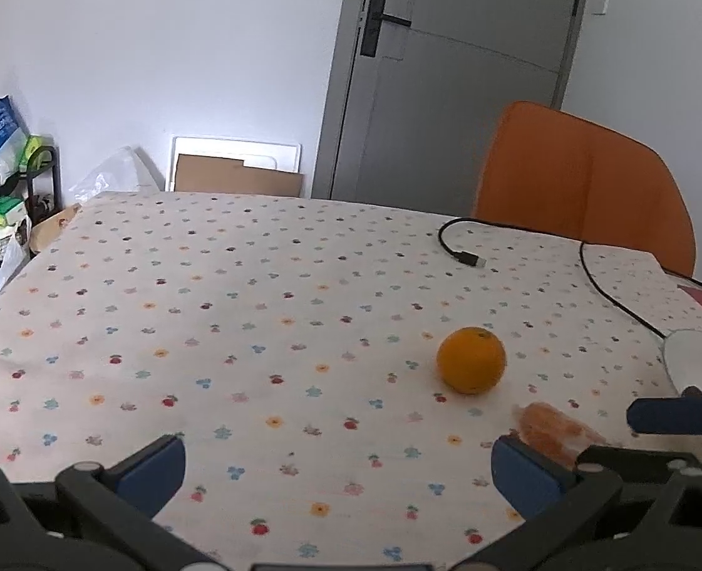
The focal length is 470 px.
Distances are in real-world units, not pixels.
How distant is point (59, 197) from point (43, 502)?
6.185 feet

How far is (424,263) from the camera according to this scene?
39.6 centimetres

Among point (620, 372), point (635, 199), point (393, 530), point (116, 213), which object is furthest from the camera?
point (635, 199)

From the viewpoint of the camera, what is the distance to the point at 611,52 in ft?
4.220

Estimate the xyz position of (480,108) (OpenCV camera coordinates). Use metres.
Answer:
(0.480, -0.663, 1.604)

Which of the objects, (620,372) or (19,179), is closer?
(620,372)

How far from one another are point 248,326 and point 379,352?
80mm

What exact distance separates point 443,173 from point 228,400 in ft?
5.327

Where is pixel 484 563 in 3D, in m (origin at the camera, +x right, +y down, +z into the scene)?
(0.020, 0.041, 0.059)

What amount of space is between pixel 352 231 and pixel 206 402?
25.0 cm

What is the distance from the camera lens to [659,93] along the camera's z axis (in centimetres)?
108.0

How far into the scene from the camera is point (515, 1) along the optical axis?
1.409 meters

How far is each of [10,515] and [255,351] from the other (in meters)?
0.198

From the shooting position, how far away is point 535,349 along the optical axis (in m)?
0.305

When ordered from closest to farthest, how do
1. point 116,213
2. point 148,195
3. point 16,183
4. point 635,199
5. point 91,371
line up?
point 91,371 < point 116,213 < point 148,195 < point 635,199 < point 16,183

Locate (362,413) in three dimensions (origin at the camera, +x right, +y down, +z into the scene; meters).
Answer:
(0.006, 0.064, 0.226)

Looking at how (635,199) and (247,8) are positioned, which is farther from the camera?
(247,8)

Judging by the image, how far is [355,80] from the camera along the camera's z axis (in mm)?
1516

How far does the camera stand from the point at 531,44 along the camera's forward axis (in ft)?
4.905

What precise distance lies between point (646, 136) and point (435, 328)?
129.7 centimetres

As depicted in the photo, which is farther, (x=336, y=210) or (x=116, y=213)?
(x=336, y=210)

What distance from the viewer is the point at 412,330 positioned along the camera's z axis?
0.299m

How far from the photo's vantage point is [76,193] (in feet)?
4.455
